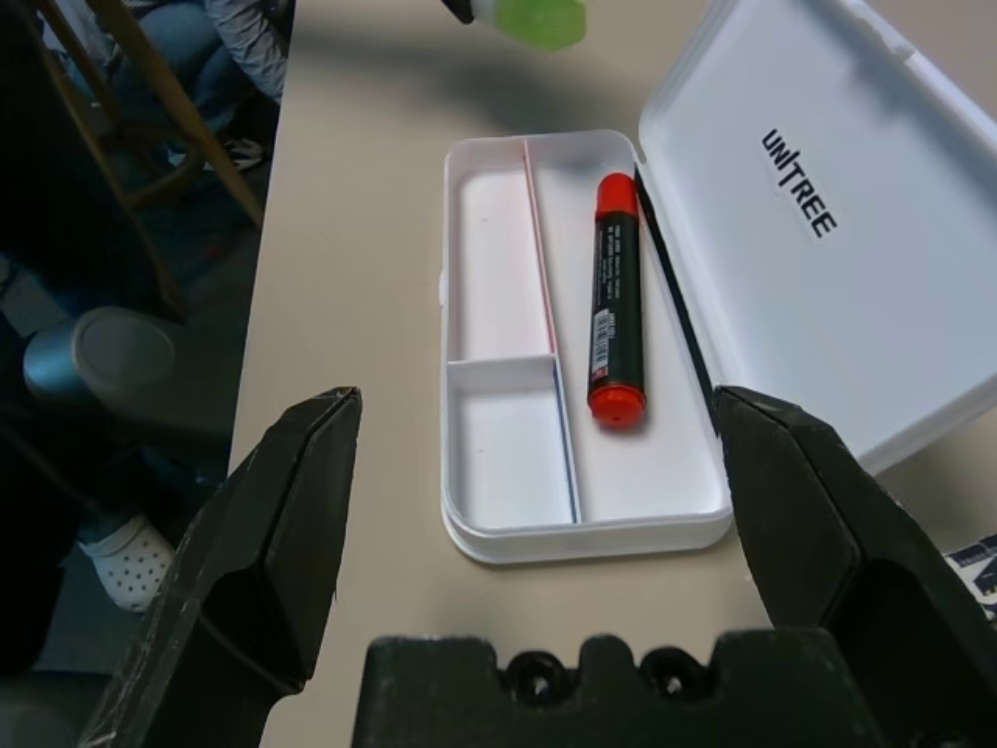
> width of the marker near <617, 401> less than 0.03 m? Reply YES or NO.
YES
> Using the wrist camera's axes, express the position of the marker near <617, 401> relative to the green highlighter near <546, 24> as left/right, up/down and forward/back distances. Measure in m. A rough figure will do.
right 0.02 m, down 0.15 m, back 0.06 m
